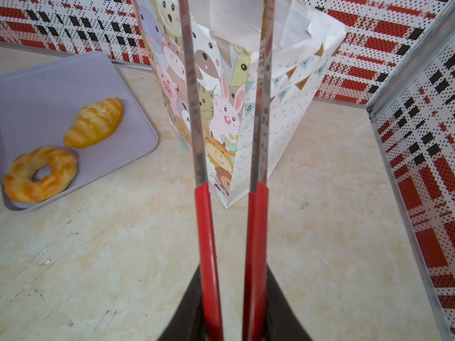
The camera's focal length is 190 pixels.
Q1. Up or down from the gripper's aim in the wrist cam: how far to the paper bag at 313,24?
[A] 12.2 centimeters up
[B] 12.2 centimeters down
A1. A

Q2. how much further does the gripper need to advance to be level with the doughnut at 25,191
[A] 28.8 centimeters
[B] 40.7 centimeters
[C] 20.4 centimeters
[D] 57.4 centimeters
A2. C

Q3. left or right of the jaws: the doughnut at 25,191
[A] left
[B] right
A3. A

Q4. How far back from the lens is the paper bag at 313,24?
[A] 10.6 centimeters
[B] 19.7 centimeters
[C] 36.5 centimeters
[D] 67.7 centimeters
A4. B

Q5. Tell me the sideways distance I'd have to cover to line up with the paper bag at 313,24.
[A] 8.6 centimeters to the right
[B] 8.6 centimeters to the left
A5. A

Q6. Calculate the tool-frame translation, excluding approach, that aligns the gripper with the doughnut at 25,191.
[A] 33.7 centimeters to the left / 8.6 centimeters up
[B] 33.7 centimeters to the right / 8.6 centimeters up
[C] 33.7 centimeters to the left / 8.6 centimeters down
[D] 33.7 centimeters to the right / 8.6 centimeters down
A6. C

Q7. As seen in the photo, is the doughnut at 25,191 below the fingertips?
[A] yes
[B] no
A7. B

